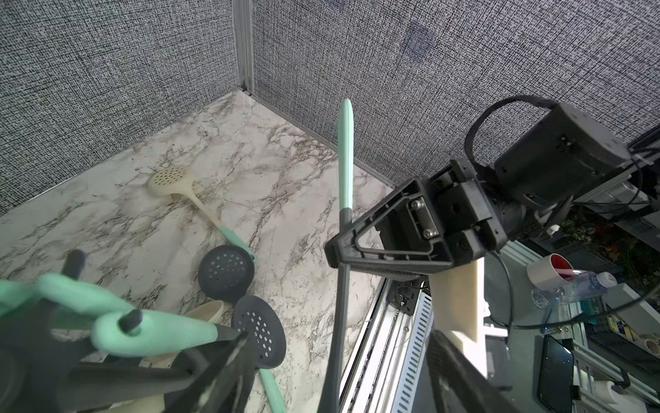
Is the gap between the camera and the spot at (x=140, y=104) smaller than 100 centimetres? yes
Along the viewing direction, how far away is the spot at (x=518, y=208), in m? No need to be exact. It's roughly 0.19 metres from the lens.
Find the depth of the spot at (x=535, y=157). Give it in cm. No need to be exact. The depth is 16 centimetres.
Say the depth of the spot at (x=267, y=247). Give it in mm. Close to 540 millimetres.
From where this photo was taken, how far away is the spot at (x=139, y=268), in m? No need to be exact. Looks like 0.44 metres.
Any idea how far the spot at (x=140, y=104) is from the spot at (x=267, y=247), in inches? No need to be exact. I'd say 18 inches.
